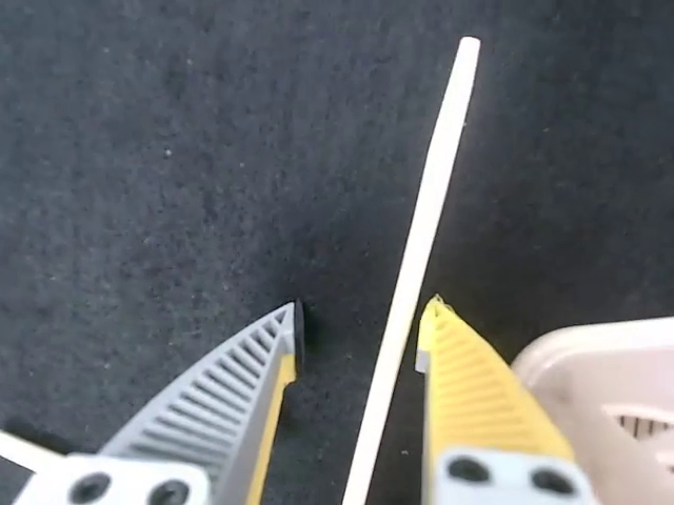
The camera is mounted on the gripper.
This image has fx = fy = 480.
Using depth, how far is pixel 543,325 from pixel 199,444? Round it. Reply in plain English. Roughly 4 inches.
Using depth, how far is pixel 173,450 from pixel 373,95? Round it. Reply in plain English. Roughly 4 inches.
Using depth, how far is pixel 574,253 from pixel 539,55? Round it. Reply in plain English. Roughly 2 inches.
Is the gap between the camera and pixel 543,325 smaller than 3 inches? no
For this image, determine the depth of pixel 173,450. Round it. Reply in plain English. 3 inches.
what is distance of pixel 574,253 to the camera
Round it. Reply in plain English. Around 5 inches.
